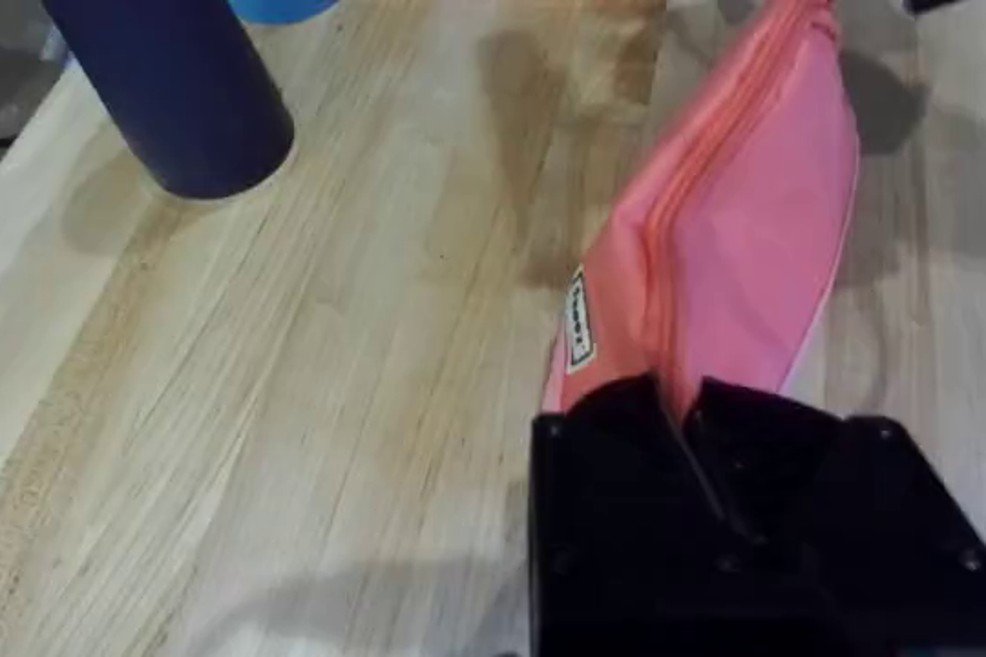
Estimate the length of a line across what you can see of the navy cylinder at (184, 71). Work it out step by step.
Real size ~ 6.7 cm
Edges: (112, 115), (245, 35)
Apparent size = sqrt((245 - 112)**2 + (115 - 35)**2) = 155 px
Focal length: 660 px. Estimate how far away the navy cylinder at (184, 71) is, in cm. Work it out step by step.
Distance from the camera = focal length * real size / apparent size = 660 * 6.7 / 155 = 28.5 cm
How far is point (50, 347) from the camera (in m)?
0.290
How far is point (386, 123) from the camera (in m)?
0.343
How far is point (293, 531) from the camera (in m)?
0.254
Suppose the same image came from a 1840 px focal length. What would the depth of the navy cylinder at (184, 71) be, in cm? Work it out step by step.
Distance from the camera = focal length * real size / apparent size = 1840 * 6.7 / 155 = 79.5 cm
